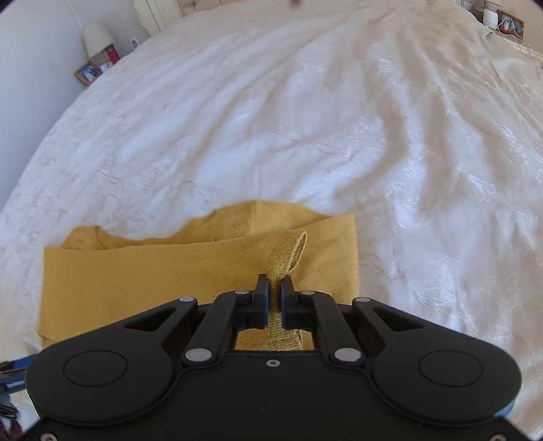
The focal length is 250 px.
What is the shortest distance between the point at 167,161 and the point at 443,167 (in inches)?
13.75

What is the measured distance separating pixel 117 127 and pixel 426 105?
56.9 cm

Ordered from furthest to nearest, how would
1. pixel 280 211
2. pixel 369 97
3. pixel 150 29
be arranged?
pixel 150 29
pixel 369 97
pixel 280 211

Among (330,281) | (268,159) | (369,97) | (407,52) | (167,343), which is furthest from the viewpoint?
(407,52)

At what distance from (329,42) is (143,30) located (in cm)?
141.1

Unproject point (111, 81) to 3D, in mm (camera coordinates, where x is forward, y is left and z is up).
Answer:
(627, 558, 487)

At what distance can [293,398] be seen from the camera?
0.143ft

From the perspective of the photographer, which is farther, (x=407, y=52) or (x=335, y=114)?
(x=407, y=52)

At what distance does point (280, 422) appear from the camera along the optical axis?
0.04 meters

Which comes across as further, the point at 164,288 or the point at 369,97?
the point at 369,97

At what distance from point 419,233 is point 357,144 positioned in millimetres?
129

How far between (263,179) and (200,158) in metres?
0.10

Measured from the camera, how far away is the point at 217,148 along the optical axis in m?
0.31

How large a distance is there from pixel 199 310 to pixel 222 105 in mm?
368

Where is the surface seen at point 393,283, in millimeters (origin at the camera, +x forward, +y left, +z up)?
(185, -95, -48)

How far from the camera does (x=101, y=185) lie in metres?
0.34

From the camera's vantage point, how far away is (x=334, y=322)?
0.243 ft

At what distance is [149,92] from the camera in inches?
18.93

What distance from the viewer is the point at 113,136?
0.41 m

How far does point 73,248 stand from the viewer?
0.902ft

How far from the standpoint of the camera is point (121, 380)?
42mm

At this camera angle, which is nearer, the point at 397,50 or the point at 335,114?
the point at 335,114

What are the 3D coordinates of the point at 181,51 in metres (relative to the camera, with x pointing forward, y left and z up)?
(0.599, 0.285, 0.524)
